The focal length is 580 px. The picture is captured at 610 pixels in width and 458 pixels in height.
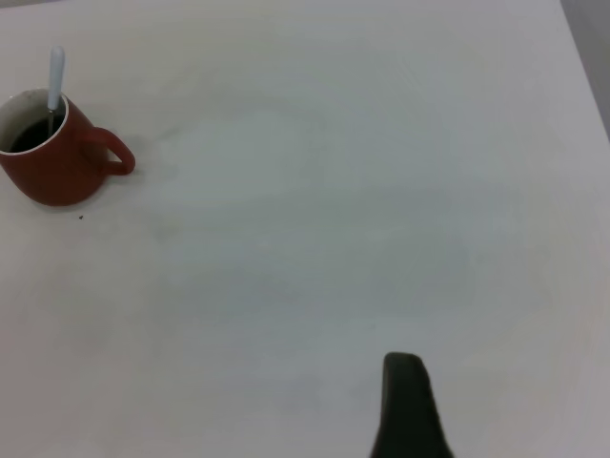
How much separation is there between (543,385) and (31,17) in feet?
2.38

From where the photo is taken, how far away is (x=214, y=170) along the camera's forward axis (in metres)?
0.60

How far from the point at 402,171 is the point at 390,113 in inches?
2.98

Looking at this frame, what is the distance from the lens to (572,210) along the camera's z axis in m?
0.54

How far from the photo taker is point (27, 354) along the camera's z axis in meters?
0.52

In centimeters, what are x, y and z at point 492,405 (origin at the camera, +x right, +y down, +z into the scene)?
(15.2, 13.6, 46.1)

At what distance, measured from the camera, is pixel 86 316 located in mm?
536

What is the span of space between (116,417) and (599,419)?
0.38 meters

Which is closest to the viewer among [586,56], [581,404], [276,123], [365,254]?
[581,404]

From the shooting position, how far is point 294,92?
64.3 centimetres

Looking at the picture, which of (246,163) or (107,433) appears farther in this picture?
(246,163)

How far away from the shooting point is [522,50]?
63.8 centimetres

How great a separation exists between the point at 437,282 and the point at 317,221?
12.6 centimetres

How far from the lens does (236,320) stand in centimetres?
51.8

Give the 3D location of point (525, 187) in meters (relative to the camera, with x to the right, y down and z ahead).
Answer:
(0.214, -0.044, 0.554)

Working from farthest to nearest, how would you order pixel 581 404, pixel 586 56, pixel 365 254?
pixel 586 56 → pixel 365 254 → pixel 581 404

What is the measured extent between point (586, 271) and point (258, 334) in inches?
11.43

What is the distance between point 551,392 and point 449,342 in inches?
3.35

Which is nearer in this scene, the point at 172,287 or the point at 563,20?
the point at 172,287

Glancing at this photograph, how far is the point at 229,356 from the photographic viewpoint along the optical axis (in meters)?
0.50

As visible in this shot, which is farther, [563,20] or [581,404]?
[563,20]

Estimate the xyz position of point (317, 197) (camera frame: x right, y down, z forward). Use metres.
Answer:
(0.018, -0.036, 0.572)

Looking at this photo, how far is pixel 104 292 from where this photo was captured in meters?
0.55
